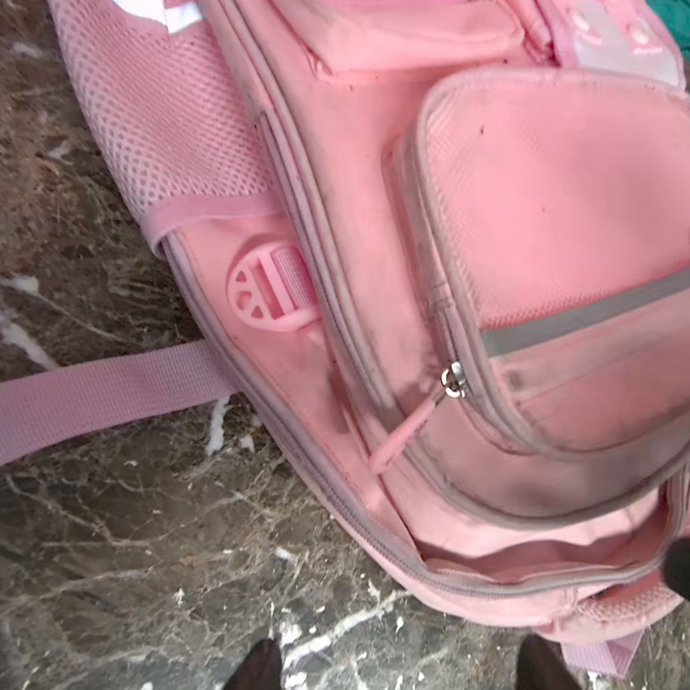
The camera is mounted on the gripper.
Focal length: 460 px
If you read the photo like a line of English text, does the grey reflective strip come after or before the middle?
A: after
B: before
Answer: A
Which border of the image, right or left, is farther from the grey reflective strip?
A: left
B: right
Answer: A
